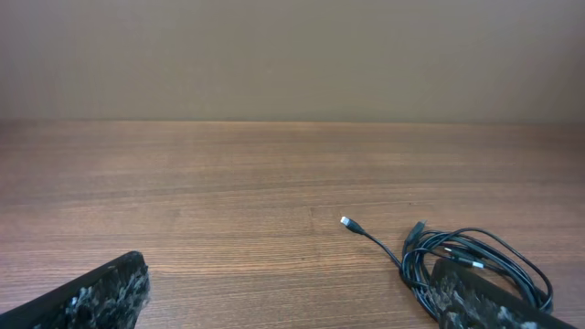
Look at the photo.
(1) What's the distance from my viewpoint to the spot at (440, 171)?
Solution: About 479mm from the camera.
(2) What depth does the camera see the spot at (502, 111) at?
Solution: Roughly 669mm.
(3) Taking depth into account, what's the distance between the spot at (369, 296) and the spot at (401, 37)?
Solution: The distance is about 486mm.
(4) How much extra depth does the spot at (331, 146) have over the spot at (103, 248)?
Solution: Looks like 223mm.
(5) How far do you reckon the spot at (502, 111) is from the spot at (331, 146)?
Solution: That's roughly 440mm.
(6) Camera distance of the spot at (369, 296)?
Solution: That's 276mm.
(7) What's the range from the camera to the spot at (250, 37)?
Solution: The spot at (250, 37) sits about 539mm away.
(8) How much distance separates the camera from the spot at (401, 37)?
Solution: Its depth is about 563mm.
